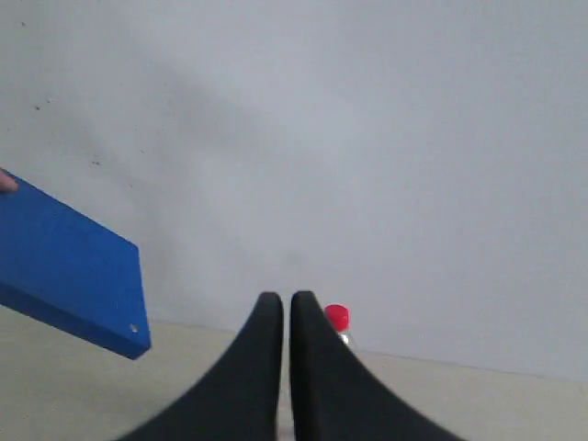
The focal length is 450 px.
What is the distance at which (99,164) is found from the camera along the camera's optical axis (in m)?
0.82

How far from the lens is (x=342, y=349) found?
0.09 meters

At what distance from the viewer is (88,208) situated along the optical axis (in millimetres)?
862

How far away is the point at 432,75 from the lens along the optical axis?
653 mm

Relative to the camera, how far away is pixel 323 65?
0.68m

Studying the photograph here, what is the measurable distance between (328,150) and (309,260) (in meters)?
0.20

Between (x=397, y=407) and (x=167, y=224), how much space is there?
2.627 ft

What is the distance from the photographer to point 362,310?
0.82m

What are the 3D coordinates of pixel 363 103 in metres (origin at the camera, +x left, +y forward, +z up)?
(-0.107, 0.686, 0.150)

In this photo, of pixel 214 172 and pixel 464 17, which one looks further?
pixel 214 172

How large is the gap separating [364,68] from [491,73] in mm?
175

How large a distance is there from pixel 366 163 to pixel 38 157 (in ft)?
1.96

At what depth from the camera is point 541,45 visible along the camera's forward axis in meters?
0.61

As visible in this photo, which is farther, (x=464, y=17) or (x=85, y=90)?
(x=85, y=90)

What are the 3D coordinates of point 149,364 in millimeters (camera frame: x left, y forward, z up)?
(258, 821, -292)

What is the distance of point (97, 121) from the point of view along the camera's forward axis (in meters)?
0.79

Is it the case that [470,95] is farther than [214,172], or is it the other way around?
[214,172]
